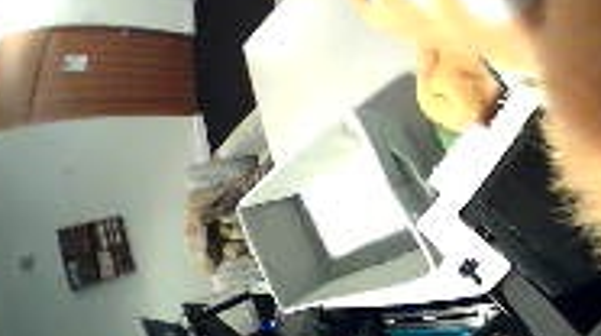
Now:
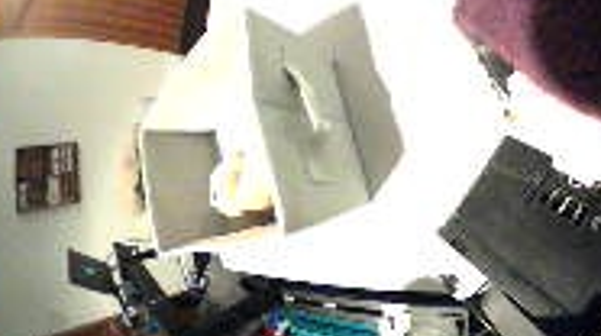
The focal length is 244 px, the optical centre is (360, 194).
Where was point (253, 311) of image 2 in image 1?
out of view
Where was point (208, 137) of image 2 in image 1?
[295, 200]
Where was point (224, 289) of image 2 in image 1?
[300, 327]
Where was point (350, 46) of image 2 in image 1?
[414, 108]
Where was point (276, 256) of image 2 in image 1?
[380, 288]
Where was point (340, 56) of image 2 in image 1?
[408, 117]
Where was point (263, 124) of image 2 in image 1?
[400, 200]
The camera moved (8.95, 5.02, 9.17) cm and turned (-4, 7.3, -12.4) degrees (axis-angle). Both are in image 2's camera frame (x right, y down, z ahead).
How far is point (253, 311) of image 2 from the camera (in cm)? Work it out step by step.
Match in image 1: out of view, so can't triangulate
Depth by eye ≈ 88.6 cm
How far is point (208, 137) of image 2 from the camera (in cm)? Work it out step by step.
Match in image 1: (295, 200)
Lens distortion: too large to triangulate
Depth by eye ≈ 45.7 cm
